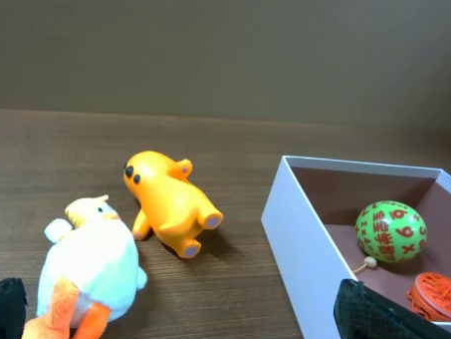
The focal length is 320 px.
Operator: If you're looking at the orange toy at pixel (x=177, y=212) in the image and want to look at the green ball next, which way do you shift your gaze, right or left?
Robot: right
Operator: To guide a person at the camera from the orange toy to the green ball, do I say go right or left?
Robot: right
